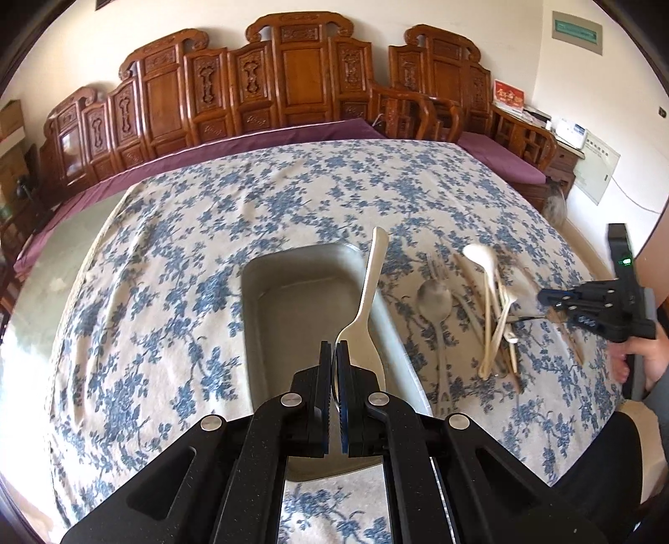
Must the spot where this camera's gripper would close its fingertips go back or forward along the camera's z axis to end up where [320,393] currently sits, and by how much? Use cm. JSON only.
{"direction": "back", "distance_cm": 4.4}

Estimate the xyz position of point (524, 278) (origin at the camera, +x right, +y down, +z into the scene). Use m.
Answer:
(0.288, -0.010, 0.312)

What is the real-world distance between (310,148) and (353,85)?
785mm

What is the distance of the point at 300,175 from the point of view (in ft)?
1.573

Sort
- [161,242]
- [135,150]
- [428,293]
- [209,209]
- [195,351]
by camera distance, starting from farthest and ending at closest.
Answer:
[135,150]
[209,209]
[161,242]
[428,293]
[195,351]

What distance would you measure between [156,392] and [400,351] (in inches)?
9.75

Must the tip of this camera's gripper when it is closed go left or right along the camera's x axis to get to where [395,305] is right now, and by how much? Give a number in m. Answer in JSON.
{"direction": "right", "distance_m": 0.069}

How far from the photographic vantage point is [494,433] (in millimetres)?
184

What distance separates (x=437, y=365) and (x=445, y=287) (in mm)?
105

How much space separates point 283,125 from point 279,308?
3.724 ft

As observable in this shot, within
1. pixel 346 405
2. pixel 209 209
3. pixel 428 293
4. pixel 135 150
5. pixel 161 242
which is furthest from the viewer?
pixel 135 150

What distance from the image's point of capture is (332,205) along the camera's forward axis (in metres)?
0.406

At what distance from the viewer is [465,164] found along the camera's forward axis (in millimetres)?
565

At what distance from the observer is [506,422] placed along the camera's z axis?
0.189 meters

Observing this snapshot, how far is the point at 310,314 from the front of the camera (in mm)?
271

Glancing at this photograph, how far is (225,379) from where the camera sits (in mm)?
224

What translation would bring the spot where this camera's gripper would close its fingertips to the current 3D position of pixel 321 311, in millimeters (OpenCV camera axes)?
(-13, -7, 143)

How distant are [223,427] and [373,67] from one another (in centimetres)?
145.2

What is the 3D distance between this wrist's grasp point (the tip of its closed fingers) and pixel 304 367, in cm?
11.6

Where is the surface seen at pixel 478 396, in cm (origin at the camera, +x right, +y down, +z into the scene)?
(14.5, 11.2, 21.1)

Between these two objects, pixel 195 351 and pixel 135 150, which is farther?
pixel 135 150

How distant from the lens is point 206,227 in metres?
0.373

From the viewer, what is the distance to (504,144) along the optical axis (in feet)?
3.646

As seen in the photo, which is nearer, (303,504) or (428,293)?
(303,504)

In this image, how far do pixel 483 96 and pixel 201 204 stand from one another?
5.472ft

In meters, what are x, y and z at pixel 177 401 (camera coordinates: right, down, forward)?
(-0.156, 0.117, 0.203)
